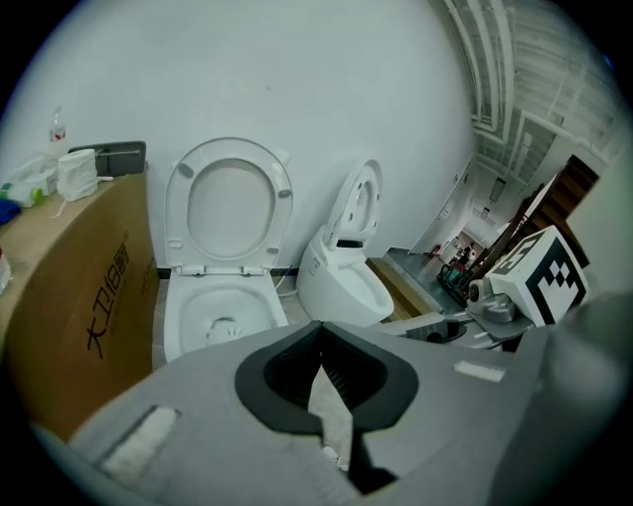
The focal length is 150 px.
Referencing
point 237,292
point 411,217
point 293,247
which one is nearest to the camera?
point 237,292

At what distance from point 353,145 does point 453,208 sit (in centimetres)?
320.5

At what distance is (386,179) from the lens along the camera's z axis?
102.3 cm

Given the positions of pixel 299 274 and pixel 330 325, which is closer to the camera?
pixel 330 325

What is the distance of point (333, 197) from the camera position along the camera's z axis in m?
0.905

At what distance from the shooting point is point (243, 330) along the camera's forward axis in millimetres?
516

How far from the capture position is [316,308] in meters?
0.911

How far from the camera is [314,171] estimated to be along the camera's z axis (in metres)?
0.730

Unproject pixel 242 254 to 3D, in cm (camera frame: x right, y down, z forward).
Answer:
(-23.7, 0.7, 45.7)

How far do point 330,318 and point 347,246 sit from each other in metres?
0.455

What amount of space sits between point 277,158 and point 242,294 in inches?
18.73

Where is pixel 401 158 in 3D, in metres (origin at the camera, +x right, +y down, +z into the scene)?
(0.661, -0.732, 0.951)

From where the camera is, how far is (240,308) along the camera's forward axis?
0.536m

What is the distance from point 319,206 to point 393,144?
2.250 feet

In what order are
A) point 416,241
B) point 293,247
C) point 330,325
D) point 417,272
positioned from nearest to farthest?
1. point 330,325
2. point 293,247
3. point 417,272
4. point 416,241

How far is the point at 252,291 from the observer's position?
0.514 meters

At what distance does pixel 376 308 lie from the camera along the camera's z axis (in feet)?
2.293

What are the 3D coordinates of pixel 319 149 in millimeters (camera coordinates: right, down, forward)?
(14, -518, 660)

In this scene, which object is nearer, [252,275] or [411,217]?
[252,275]

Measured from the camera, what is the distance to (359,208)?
0.918 m

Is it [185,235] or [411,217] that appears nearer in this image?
[185,235]

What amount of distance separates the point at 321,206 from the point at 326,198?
58mm

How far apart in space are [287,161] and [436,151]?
1625 millimetres
